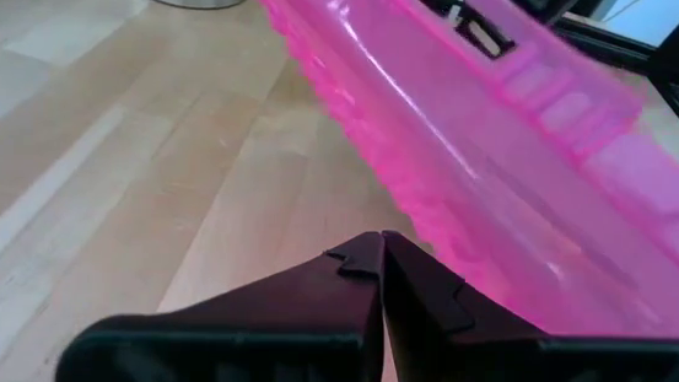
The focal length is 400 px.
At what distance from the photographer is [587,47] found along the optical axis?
54.8cm

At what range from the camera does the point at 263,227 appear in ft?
0.755

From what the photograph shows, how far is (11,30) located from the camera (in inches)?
11.44

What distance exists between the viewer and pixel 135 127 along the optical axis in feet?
0.843

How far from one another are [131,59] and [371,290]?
313mm

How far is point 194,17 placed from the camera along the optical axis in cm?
37.0

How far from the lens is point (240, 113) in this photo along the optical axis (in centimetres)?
29.3

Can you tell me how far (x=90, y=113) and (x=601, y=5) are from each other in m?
3.675

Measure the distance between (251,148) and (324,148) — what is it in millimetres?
54

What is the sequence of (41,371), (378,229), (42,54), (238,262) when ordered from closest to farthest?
1. (41,371)
2. (238,262)
3. (378,229)
4. (42,54)

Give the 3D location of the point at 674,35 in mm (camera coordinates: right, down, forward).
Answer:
(446, -208, 530)

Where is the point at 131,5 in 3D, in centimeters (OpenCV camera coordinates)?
(-19.2, -17.1, 35.7)

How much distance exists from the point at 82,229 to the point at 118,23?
21.7cm

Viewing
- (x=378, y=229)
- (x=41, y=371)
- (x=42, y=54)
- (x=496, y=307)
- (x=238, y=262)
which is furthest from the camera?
(x=42, y=54)

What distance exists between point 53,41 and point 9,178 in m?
0.144

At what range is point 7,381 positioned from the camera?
15.2cm

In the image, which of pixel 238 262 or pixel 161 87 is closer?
pixel 238 262

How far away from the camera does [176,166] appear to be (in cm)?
24.5

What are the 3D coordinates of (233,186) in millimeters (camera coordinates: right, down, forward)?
(-65, -3, 243)

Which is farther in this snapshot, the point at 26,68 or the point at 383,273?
the point at 26,68

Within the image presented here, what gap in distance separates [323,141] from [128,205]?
13.9 cm

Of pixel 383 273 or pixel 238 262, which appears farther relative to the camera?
pixel 238 262

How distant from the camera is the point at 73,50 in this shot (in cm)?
29.2
